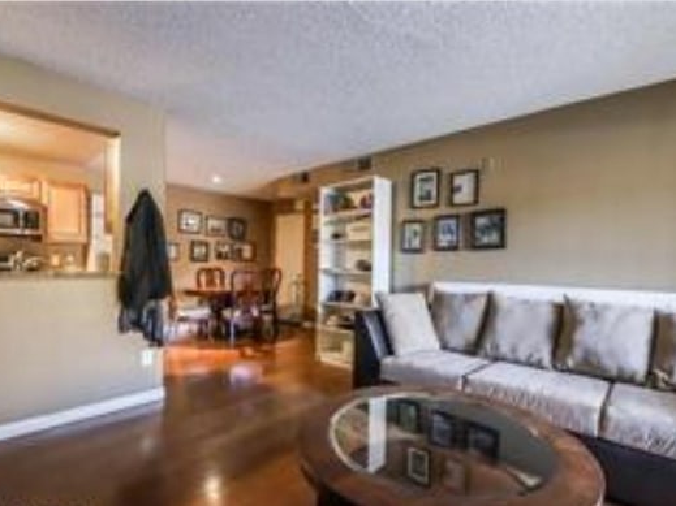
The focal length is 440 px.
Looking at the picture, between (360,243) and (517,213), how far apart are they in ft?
5.96

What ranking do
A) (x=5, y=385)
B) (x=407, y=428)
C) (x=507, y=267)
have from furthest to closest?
(x=507, y=267) > (x=5, y=385) > (x=407, y=428)

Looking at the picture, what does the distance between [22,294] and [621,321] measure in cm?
372

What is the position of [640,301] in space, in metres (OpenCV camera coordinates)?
(2.12, 0.34, 3.07)

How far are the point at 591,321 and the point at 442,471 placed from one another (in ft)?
5.85

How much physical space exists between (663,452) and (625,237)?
172 centimetres

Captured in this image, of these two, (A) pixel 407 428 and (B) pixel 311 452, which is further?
(A) pixel 407 428

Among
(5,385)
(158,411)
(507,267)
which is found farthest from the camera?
(507,267)

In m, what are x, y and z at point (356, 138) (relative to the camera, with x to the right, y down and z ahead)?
(0.18, -1.14, 4.35)

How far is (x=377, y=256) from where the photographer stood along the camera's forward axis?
181 inches

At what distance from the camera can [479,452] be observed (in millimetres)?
1685

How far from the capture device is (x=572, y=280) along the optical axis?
344 cm

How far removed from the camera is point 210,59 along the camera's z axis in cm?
268

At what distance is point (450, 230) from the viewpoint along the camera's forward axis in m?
4.25

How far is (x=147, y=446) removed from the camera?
2.59m

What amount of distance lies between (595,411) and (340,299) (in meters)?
3.25

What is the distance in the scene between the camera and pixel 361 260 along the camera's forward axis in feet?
16.4

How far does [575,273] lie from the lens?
3.43 meters

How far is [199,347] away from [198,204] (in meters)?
2.96

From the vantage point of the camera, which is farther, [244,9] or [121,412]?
[121,412]

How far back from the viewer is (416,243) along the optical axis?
4555 mm

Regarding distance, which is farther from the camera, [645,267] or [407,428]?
[645,267]

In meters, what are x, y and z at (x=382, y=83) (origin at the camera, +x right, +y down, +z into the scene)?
(0.31, -1.17, 3.03)
